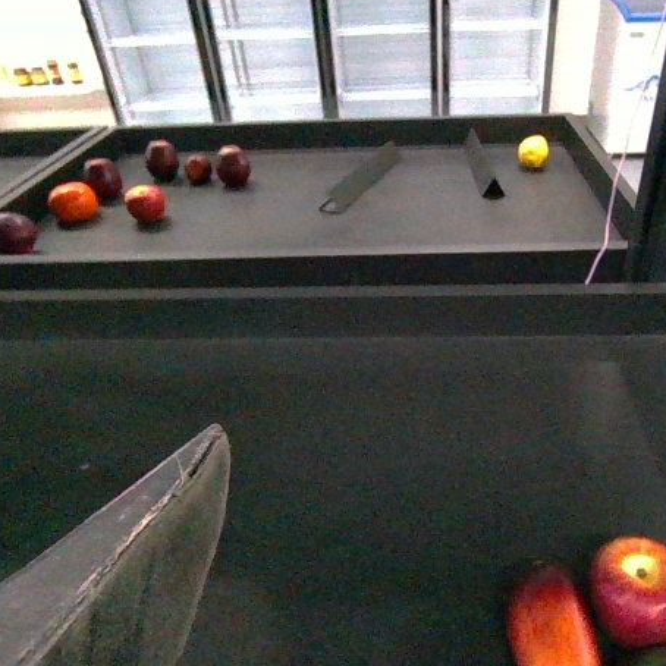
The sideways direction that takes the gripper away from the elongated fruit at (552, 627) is left.
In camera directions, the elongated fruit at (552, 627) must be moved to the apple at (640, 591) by 68 mm right, 21 mm up and 10 mm forward.
